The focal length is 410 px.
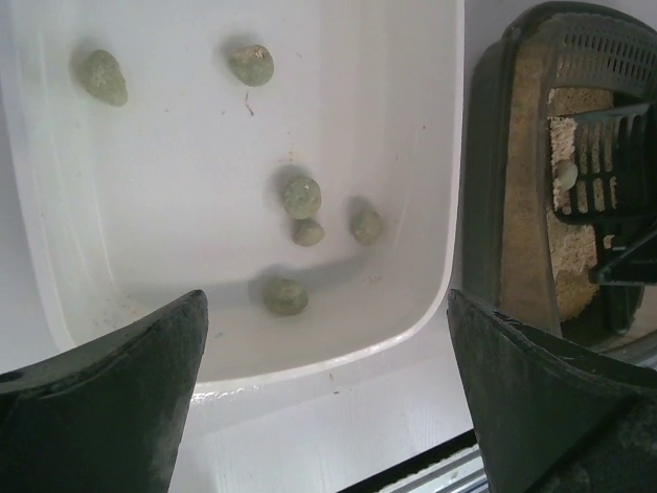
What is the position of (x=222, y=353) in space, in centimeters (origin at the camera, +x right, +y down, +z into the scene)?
(-7.6, 7.7, 29.2)

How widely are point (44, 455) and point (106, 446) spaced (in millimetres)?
18

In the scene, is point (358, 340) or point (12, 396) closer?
point (12, 396)

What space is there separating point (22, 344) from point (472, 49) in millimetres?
456

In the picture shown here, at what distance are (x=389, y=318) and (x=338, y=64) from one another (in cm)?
21.6

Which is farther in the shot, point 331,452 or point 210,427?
point 331,452

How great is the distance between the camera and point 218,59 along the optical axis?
30.0cm

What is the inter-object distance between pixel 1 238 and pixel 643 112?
565 mm

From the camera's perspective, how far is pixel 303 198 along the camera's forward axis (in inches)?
12.81

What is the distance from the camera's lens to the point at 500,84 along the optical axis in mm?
353

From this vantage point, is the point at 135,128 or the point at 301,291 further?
the point at 301,291

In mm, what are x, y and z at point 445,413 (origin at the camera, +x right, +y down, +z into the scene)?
(133, 191, 460)

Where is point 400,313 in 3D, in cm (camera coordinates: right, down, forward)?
(5.9, 5.5, 33.4)

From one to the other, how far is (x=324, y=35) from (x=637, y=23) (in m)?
0.323

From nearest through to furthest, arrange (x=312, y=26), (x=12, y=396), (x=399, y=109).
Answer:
(x=12, y=396) < (x=312, y=26) < (x=399, y=109)

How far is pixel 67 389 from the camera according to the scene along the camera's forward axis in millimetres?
70

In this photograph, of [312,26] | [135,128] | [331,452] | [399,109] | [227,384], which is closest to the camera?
[227,384]

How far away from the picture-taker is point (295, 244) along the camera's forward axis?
0.348m

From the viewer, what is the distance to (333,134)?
0.348 meters

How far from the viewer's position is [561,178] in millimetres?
448

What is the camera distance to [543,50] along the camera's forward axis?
1.115 ft

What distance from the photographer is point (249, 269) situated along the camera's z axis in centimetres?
33.4

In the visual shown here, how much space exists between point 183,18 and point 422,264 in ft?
0.847
